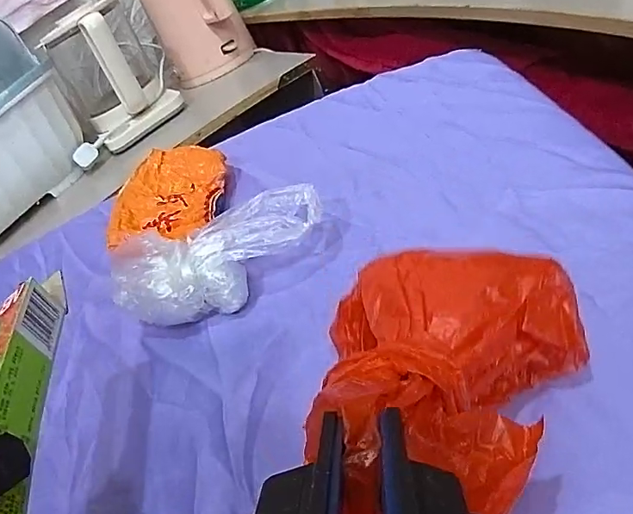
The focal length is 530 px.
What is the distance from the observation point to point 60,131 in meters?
0.710

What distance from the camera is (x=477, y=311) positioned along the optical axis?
0.166 m

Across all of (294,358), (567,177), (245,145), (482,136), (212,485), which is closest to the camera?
(212,485)

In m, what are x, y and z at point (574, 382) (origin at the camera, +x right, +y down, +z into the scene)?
(0.109, 0.052, 0.203)

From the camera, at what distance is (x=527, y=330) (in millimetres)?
165

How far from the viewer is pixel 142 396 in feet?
0.977

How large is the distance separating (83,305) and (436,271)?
0.320m

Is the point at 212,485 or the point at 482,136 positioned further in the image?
the point at 482,136

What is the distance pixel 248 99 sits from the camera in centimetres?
71.2

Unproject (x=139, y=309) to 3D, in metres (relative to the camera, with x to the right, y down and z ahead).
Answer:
(-0.109, 0.031, 0.314)

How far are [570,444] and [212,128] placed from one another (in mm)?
618

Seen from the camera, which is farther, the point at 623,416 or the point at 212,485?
the point at 212,485

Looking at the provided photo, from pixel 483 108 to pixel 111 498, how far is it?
14.59 inches

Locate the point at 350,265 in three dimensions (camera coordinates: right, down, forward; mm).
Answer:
(20, 5, 312)

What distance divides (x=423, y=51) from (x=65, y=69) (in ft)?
1.758

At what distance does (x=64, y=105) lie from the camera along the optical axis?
721 millimetres

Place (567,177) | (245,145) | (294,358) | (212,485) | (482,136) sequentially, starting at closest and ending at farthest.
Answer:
(212,485) → (294,358) → (567,177) → (482,136) → (245,145)

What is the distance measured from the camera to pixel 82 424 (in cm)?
29.9

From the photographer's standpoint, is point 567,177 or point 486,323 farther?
point 567,177

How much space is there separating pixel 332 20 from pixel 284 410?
0.668 m

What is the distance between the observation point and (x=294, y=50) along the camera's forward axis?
874 mm

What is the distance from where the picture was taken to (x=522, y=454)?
13.9 cm

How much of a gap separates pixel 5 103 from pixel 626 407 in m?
0.767
